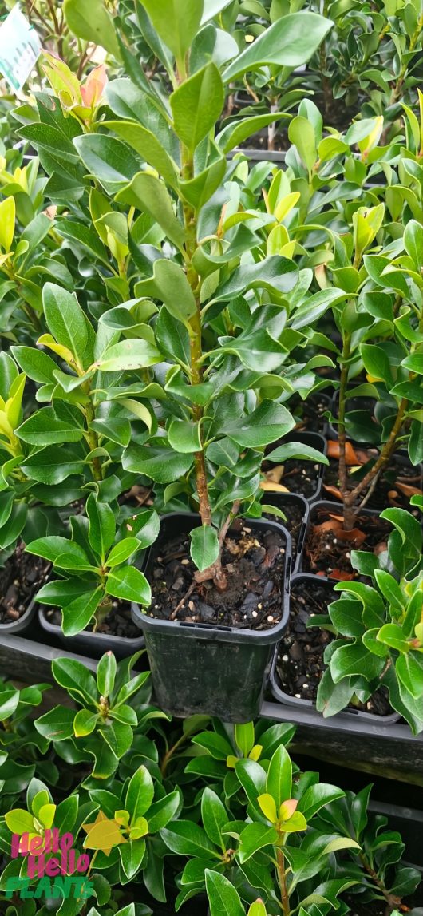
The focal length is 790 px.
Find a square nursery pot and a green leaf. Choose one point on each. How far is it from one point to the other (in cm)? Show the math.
Square nursery pot: at (210, 648), depth ≈ 74.1 cm
Green leaf: at (282, 44), depth ≈ 50.2 cm
Difference in the image plane ≈ 44.1 cm
Depth difference = 74.1 − 50.2 = 23.9 cm
Straight-line distance = √(difference in the image plane² + depth difference²) = √(44.1² + 23.9²) = 50.2 cm
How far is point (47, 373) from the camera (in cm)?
69.4
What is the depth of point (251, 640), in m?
0.710
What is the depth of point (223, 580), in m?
0.768
